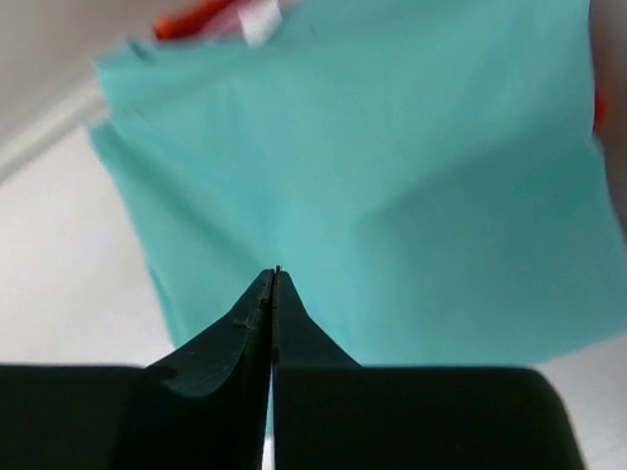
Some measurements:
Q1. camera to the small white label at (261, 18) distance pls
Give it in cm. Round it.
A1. 23 centimeters.

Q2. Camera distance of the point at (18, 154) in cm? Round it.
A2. 36 centimeters.

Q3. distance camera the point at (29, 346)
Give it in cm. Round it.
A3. 35 centimeters.

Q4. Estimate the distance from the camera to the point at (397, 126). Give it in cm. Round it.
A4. 22 centimeters.

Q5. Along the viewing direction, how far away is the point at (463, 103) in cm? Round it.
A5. 22 centimeters.

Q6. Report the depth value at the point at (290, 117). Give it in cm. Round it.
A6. 22 centimeters.

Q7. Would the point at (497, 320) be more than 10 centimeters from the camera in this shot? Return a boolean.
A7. True

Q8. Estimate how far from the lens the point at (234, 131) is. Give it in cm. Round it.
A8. 23 centimeters.

